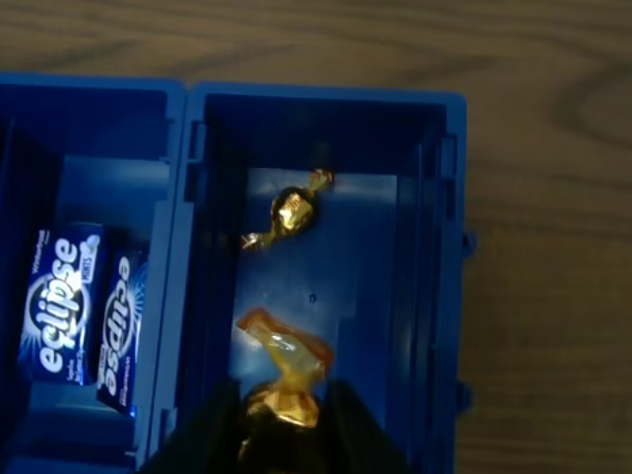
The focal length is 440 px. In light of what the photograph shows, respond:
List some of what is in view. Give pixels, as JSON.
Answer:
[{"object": "gold-wrapped candy", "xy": [284, 363]}]

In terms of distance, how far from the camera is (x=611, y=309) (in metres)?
0.23

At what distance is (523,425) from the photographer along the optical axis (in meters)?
0.23

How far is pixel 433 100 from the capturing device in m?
0.16

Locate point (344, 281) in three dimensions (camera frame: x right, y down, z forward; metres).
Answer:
(0.014, 0.023, 0.231)

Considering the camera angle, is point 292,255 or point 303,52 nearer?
point 292,255

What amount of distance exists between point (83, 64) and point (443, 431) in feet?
0.85

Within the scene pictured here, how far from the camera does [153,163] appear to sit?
0.775 ft

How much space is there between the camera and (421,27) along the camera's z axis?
9.99 inches

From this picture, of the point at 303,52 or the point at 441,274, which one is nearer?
the point at 441,274

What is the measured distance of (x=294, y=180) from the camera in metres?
0.24

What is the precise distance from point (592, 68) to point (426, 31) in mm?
93

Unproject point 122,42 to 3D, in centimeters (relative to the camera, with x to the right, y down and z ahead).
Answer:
(-11.2, -11.2, 24.9)

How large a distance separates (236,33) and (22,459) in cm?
24.2

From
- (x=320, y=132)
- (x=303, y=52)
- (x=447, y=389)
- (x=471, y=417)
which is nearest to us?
(x=447, y=389)

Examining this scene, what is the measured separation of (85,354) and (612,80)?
0.31m

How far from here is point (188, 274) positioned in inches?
5.93

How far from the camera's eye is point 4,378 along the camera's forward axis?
195 millimetres
